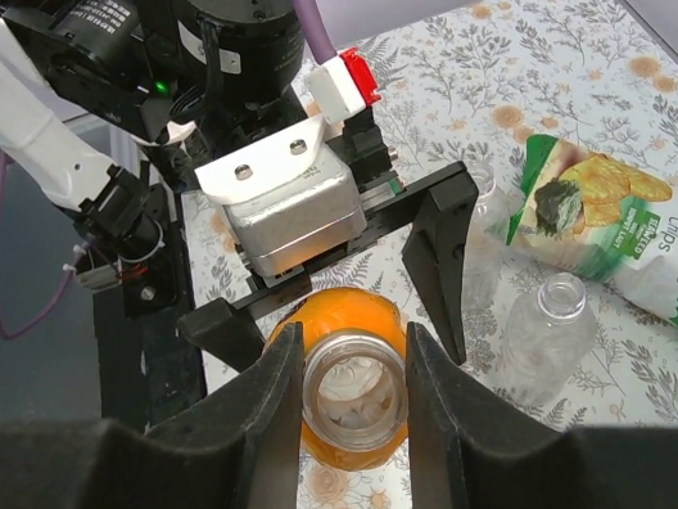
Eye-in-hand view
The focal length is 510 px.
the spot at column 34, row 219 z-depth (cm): 75.6
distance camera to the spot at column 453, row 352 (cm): 29.0
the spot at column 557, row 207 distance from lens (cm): 47.3
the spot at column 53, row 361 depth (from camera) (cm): 62.8
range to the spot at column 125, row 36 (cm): 25.7
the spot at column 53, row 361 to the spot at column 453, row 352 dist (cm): 54.2
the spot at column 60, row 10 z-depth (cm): 25.8
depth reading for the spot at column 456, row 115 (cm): 69.4
